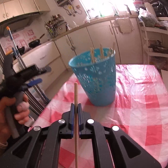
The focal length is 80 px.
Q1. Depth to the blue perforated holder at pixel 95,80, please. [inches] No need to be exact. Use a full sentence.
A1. Measured from the camera, the blue perforated holder at pixel 95,80 is 7 inches away.

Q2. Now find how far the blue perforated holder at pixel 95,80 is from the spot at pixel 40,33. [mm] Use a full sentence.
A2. The distance from the spot at pixel 40,33 to the blue perforated holder at pixel 95,80 is 2175 millimetres.

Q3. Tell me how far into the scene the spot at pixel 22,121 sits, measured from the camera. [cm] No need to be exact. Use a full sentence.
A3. The z-distance from the camera to the spot at pixel 22,121 is 13 centimetres.

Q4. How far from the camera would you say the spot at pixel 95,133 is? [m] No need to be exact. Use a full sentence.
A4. The spot at pixel 95,133 appears at a camera distance of 0.06 metres.

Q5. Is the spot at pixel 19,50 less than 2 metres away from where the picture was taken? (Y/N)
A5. Y.

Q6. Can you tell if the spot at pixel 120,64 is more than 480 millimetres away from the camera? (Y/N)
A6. Y.

